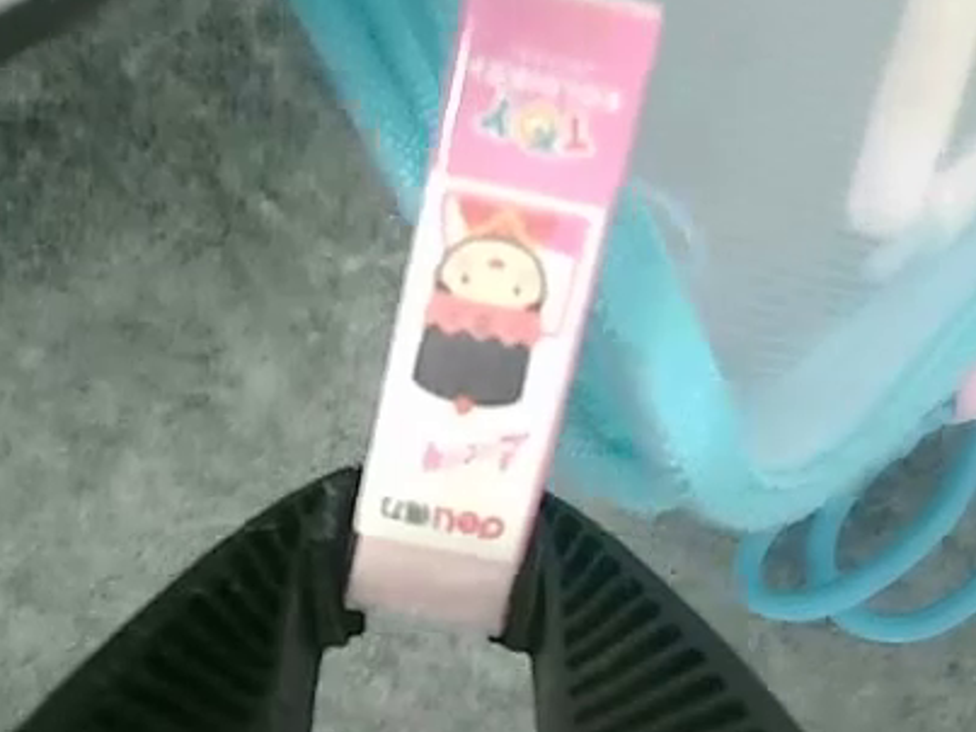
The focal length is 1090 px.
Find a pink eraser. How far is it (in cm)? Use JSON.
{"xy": [550, 73], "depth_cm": 11.0}
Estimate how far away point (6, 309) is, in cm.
20.6
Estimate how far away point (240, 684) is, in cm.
9.6
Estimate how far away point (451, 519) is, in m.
0.120
